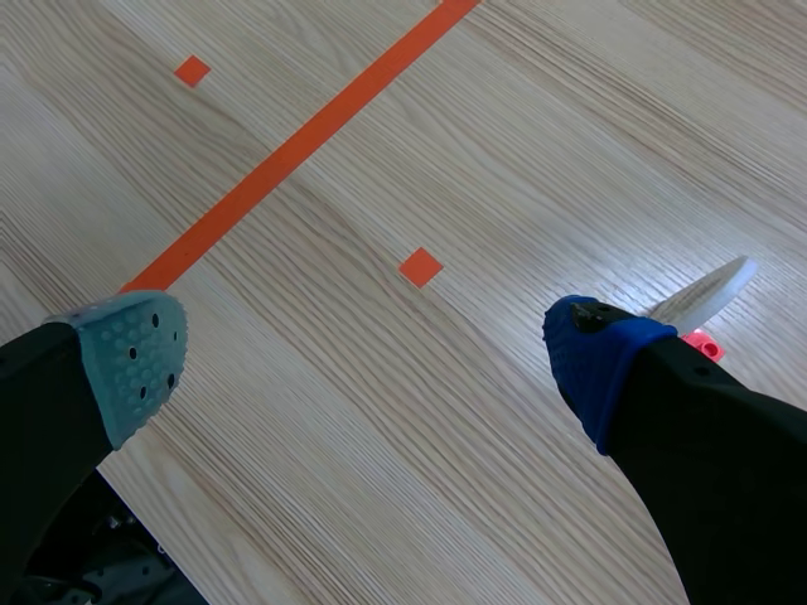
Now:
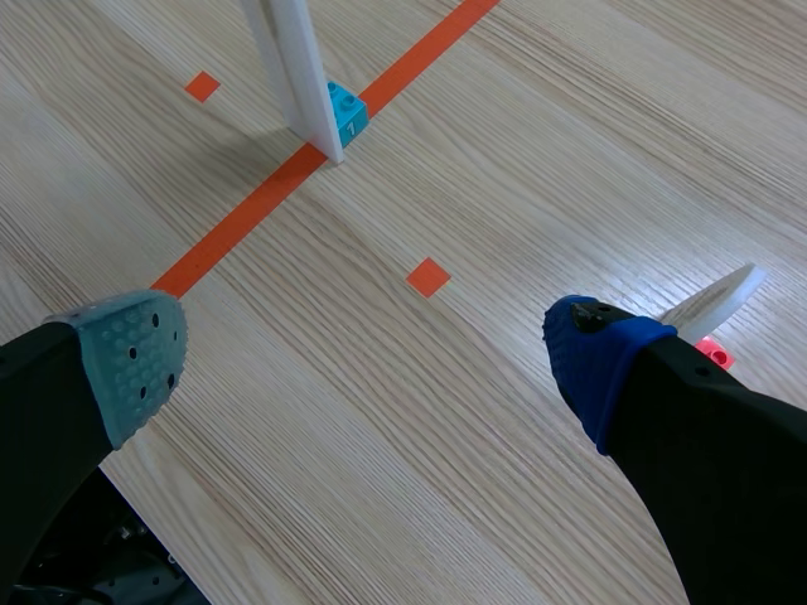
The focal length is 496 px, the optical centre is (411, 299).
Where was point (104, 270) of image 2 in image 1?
[91, 257]
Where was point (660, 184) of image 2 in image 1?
[653, 176]
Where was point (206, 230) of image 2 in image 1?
[195, 217]
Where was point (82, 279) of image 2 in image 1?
[69, 266]
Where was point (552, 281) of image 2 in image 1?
[545, 272]
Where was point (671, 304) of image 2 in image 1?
[663, 296]
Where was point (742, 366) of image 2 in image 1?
[731, 357]
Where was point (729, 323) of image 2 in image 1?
[720, 315]
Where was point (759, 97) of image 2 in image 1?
[754, 90]
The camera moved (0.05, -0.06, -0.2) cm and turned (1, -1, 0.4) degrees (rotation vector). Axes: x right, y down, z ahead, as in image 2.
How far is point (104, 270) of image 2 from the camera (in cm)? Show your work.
In image 1: (91, 257)
Lens distortion: small
Corrected for the turn = (91, 257) rotated by (-1, 1, -0.4) degrees = (103, 268)
Disparity in y = 268 − 270 = -2 px, too small to triangulate
Estimated depth ≈ 31.2 cm
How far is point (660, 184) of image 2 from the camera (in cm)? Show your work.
In image 1: (653, 176)
Lens distortion: small
Corrected for the turn = (653, 176) rotated by (-1, 1, -0.4) degrees = (662, 182)
Disparity in x = 662 − 660 = 2 px, too small to triangulate
Estimated depth ≈ 31.0 cm
